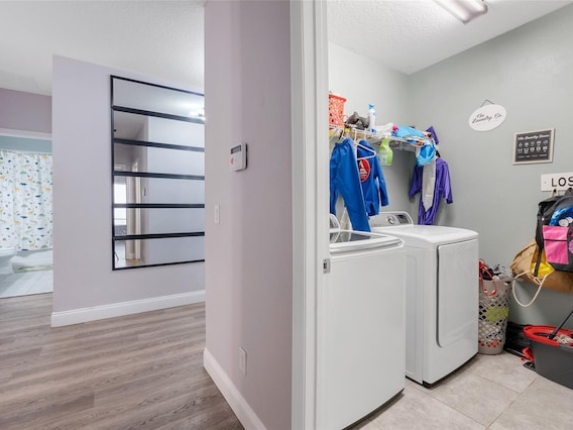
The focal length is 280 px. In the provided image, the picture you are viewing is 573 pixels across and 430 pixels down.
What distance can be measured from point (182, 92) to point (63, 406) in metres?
2.98

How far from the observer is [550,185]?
6.75ft

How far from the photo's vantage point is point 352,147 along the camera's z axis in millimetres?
1991

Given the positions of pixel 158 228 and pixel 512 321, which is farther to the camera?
pixel 158 228

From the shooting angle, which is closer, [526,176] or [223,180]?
[223,180]

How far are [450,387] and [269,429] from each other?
1186 millimetres

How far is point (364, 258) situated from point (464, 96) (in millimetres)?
2137

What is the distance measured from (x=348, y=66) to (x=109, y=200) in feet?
8.68

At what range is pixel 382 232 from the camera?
6.42ft

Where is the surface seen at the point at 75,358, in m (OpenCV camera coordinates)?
(-1.54, 1.04, 2.03)

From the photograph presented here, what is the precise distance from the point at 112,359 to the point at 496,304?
9.25 feet

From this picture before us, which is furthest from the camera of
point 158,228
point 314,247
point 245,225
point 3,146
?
point 3,146

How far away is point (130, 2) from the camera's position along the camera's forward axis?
6.23 feet

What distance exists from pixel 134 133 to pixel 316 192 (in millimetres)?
2722

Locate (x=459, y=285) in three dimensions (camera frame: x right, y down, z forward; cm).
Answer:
(110, 45, 178)

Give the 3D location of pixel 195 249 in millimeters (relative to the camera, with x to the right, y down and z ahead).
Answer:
(-1092, 415, 3337)

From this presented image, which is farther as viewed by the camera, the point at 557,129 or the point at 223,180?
the point at 557,129

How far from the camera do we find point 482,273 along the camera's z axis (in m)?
2.16

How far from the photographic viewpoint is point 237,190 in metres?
1.47

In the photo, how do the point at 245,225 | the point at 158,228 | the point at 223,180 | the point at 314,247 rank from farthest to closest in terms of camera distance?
the point at 158,228
the point at 223,180
the point at 245,225
the point at 314,247

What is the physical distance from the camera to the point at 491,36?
2.31m

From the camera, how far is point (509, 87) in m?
2.26

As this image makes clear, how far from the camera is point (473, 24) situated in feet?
7.10
